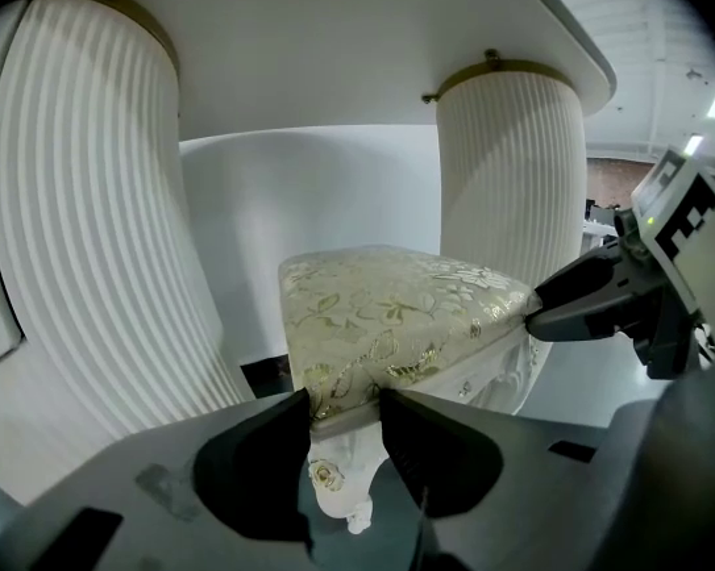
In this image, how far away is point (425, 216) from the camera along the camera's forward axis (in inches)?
26.01

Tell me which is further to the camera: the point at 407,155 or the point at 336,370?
the point at 407,155

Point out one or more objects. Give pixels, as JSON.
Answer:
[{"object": "carved leg", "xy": [348, 486]}]

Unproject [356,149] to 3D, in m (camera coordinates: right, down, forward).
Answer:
(0.000, -0.392, 0.515)

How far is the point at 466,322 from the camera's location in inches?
4.60

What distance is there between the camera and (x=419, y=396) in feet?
0.266

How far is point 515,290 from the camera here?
14.5cm

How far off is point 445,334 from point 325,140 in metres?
0.579

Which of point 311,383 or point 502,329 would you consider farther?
point 502,329

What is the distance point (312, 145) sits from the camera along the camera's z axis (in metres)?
0.472

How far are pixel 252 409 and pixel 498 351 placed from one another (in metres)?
0.153

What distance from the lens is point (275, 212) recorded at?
1.715ft

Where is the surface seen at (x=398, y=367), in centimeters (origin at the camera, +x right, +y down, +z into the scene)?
(2.2, 4.3, 10.0)

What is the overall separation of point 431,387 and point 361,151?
0.612 metres

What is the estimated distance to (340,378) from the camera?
0.297ft

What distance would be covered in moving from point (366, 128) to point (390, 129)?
0.249 ft

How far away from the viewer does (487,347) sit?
11.9 centimetres

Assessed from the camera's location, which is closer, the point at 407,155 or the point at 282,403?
the point at 282,403
